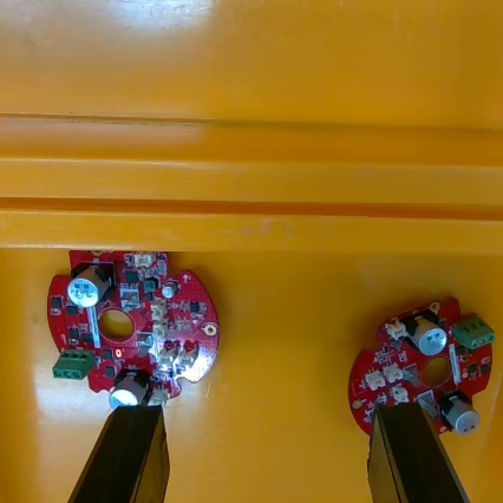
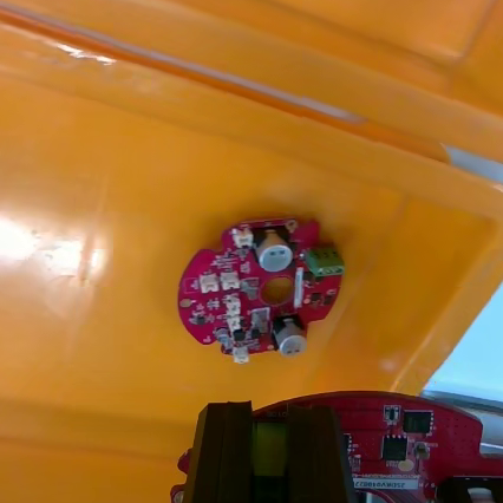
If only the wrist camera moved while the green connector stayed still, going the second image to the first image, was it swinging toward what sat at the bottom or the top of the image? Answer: the top
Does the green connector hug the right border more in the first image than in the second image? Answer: no
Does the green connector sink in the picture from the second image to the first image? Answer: yes
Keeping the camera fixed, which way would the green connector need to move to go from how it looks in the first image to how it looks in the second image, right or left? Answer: right
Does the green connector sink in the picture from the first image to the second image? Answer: no
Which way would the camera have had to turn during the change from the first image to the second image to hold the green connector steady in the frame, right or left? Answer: right
